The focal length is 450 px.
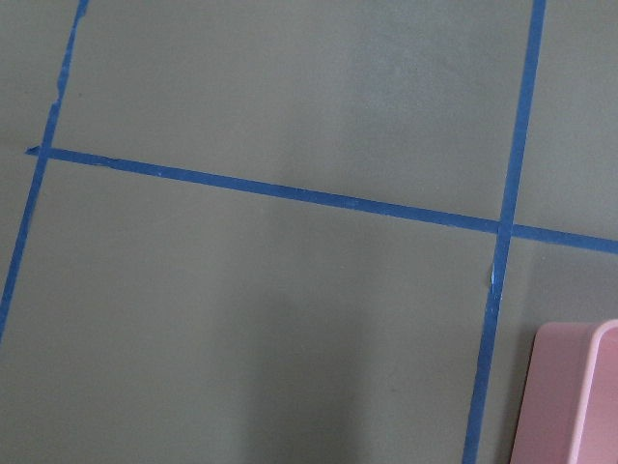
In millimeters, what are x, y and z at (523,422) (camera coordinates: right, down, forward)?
(152, 137, 317)

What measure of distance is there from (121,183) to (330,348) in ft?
0.75

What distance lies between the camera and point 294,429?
348 mm

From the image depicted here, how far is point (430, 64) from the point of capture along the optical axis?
0.37 m

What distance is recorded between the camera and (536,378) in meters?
0.31

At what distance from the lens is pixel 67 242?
0.39 m

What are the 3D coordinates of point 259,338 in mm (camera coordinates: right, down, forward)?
(-41, 87, 359)

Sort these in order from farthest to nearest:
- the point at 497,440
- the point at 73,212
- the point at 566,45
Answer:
the point at 73,212 → the point at 566,45 → the point at 497,440

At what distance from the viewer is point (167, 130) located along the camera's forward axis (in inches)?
15.28

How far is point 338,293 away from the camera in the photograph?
356 mm

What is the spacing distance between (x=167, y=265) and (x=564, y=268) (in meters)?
0.32

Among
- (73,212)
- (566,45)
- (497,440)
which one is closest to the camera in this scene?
(497,440)

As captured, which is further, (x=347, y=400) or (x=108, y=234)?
(x=108, y=234)

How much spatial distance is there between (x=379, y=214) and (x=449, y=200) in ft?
0.18

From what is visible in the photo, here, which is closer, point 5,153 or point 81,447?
point 81,447

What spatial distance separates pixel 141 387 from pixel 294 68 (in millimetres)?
295

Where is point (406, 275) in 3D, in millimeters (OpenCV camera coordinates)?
(75, 36, 351)

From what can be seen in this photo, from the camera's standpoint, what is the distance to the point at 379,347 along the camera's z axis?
347 millimetres

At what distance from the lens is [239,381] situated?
14.05 inches

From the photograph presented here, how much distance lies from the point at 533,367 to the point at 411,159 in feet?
0.59

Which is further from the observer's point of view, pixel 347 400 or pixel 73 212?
pixel 73 212

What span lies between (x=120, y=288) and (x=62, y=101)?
180mm

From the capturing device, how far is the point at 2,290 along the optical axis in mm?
390
